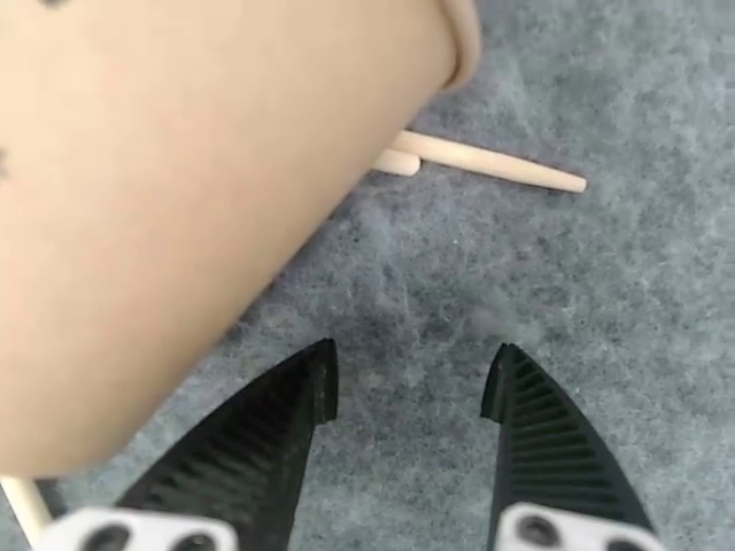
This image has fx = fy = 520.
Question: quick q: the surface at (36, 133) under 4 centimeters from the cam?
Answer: No

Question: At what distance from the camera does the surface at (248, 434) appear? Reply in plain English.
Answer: Maybe 9.2 centimeters.

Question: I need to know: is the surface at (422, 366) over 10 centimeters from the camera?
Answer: Yes

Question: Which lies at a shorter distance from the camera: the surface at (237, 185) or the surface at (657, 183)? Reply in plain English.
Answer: the surface at (237, 185)

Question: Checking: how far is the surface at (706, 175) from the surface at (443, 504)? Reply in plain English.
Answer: Looks like 11.7 centimeters.

